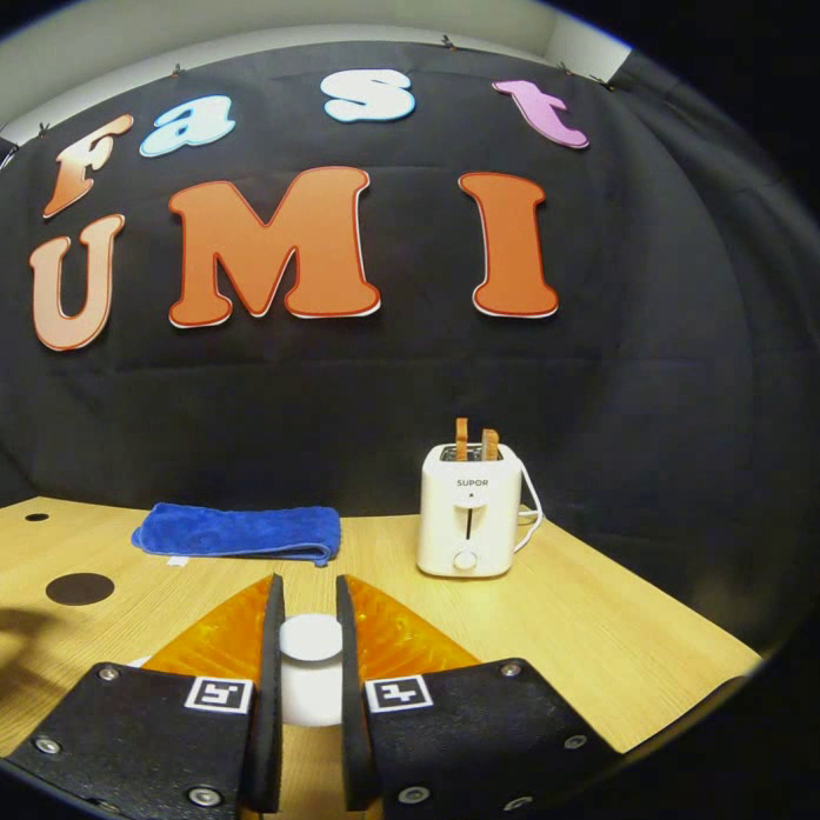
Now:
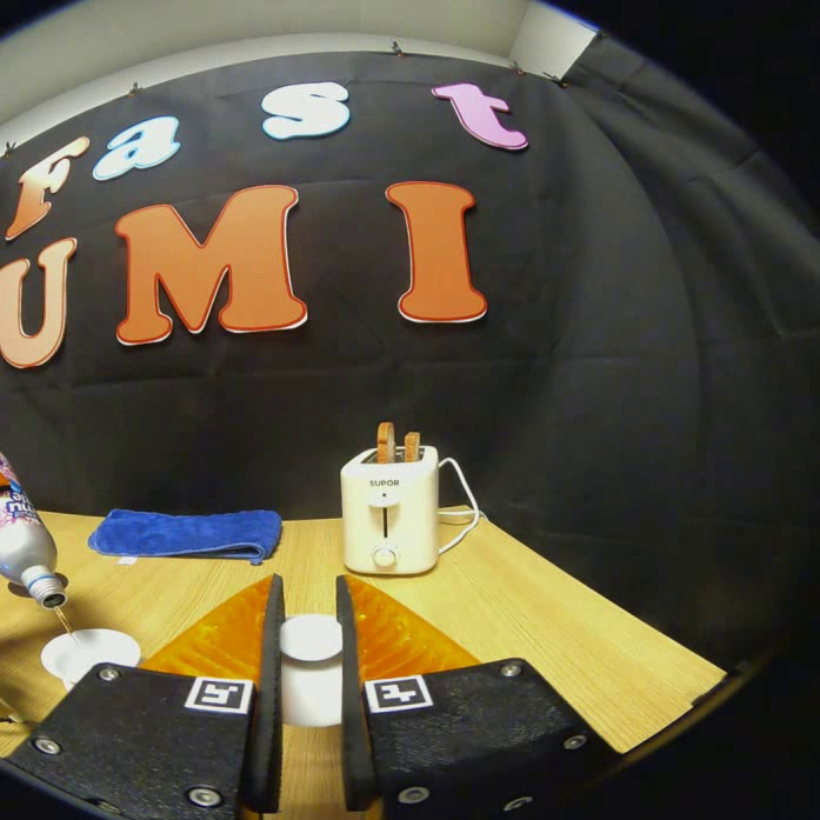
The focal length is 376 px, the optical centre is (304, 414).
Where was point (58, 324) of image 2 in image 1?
[102, 304]
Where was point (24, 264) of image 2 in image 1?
[64, 241]
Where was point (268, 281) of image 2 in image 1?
[339, 265]
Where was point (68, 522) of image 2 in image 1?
[108, 516]
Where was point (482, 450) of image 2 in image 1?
[547, 449]
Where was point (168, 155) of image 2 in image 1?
[223, 133]
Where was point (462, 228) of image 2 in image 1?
[535, 223]
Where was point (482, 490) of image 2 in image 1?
[544, 489]
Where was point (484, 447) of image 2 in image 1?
[548, 446]
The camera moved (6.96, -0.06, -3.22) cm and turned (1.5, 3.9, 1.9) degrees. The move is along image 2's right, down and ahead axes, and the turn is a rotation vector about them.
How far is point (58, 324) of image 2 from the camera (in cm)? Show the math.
Match in image 1: (102, 304)
Lens distortion: too large to triangulate
Depth ≈ 66.6 cm
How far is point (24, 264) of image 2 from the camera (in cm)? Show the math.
Match in image 1: (64, 241)
Lens distortion: too large to triangulate
Depth ≈ 66.0 cm
